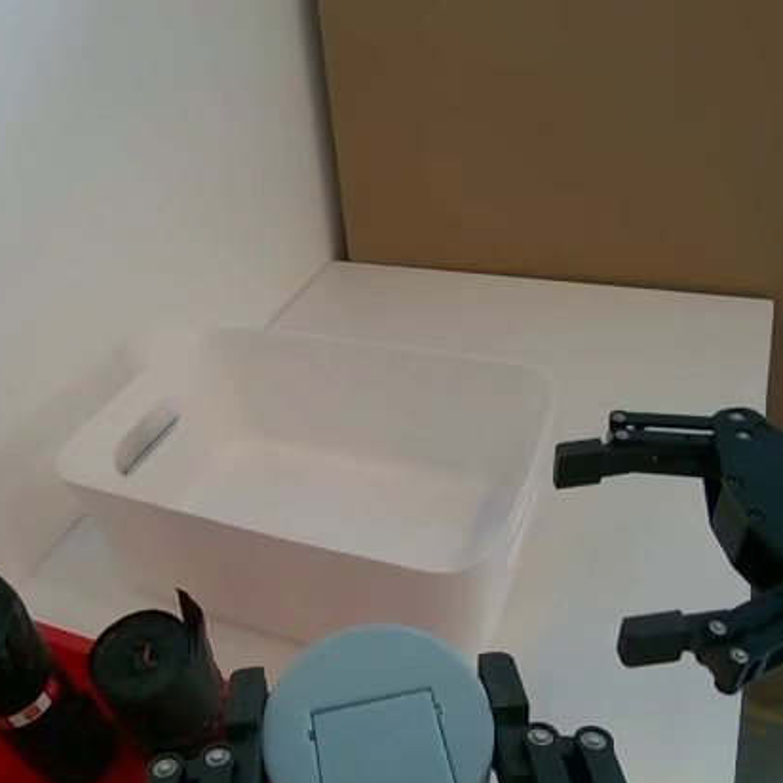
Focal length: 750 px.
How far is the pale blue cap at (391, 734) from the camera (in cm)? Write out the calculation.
True size ~ 5.1 cm
Edges: (262, 746), (493, 725)
Size in pixels = sqrt((493 - 262)**2 + (746 - 725)**2) = 232 px
Depth = focal length * true size / size in pixels = 750 * 5.1 / 232 = 16.5 cm
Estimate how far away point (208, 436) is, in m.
0.640
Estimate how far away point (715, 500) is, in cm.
27.9
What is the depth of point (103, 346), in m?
0.621
